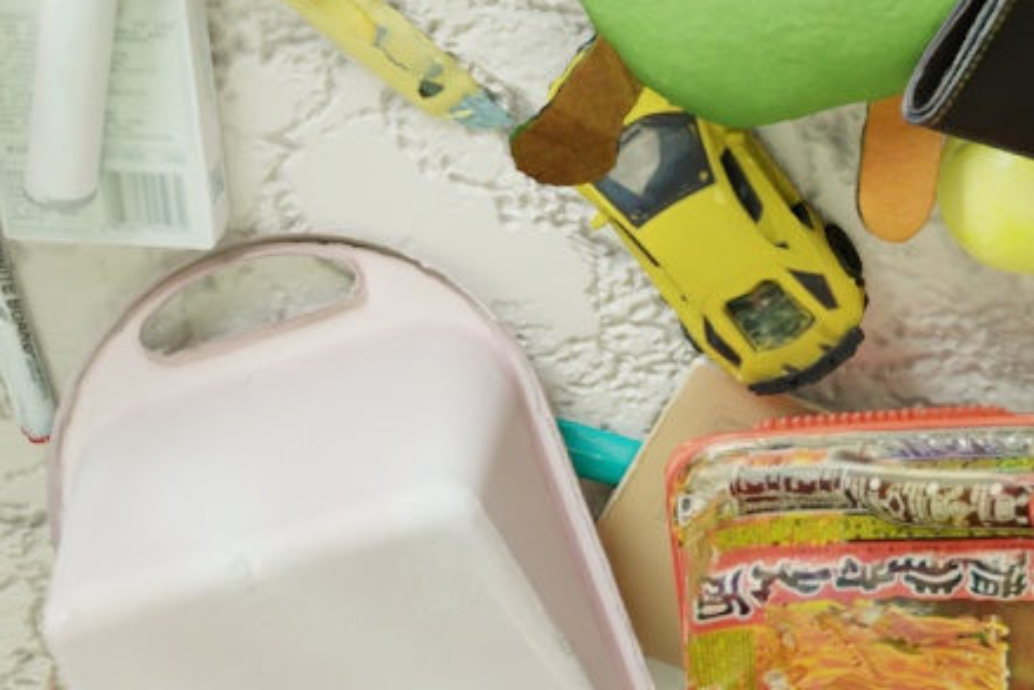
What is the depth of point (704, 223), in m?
0.78
